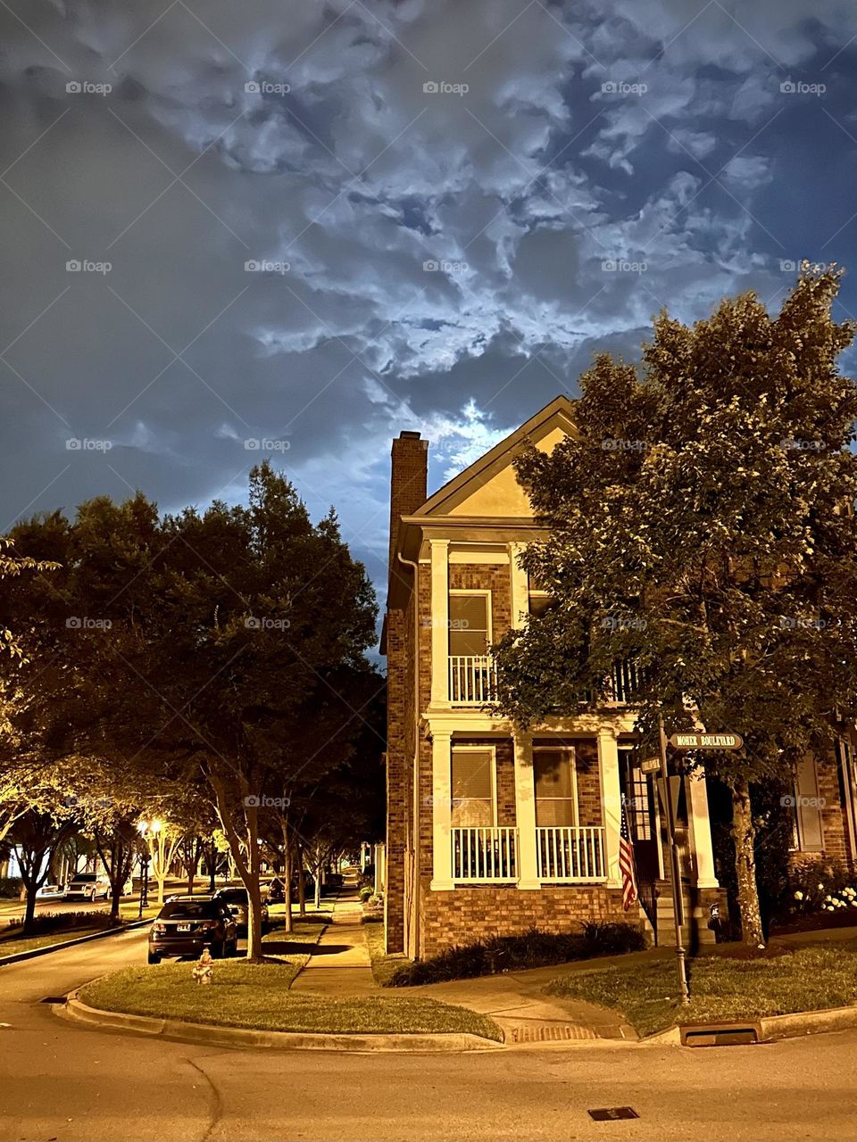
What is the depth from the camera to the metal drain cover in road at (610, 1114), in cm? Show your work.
Opposite edges: (588, 1116), (636, 1112)
True span parallel to the image plane ≈ 35.1 cm
Span in the image = sqrt((636 - 588)^2 + (1116 - 1112)^2) = 48 px
Focal length ≈ 950 px
Distance from the camera = focal length * true span / span in the image = 950 * 35.1 / 48 = 694.7 cm
